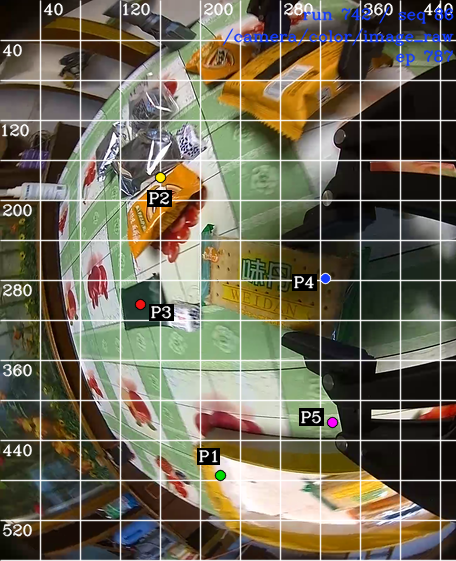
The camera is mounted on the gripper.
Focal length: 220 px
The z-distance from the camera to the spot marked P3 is 21.7cm.
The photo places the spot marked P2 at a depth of 18.9cm.
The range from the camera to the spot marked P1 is 17.6cm.
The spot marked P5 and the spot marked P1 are 14.7cm apart.
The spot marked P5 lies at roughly 12.7cm from the camera.
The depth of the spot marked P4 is 10.1cm.
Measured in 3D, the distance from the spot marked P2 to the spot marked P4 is 18.3cm.
